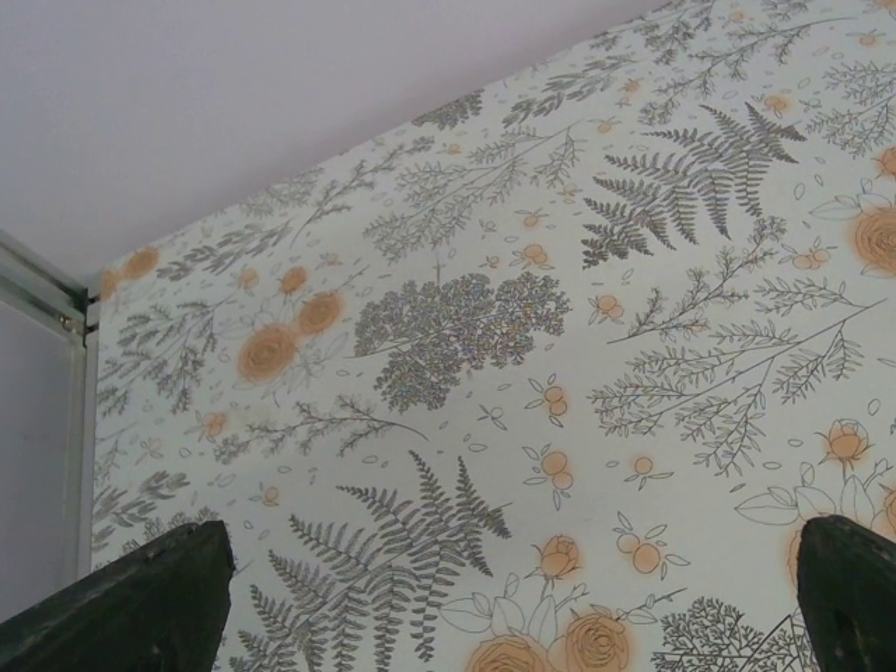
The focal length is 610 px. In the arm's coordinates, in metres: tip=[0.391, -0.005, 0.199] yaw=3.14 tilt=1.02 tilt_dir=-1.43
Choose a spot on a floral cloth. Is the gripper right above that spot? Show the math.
Floral cloth: at (634, 321)
Going straight down, the gripper lands at: (617, 655)
Error right in the picture ≈ 0.027 m
Error up in the picture ≈ 0.159 m
Picture right, in the arm's axes = (cos(yaw), sin(yaw)) = (cos(3.14), sin(3.14)) = (-1.000, 0.002)
Picture up, in the arm's axes = (-sin(yaw), cos(yaw)) = (-0.002, -1.000)
Move = error right × picture right + error up × picture up = 0.027 × (-1.000, 0.002) + 0.159 × (-0.002, -1.000) = (-0.027, -0.159) m
Target = tip + move = (0.391, -0.005) + (-0.027, -0.159) = (0.364, -0.164) m
Distance to move = √((-0.027)² + (-0.159)²) = 0.161 m
Lined up (within 0.02 m)? 0.161 ≥ 0.02, so no
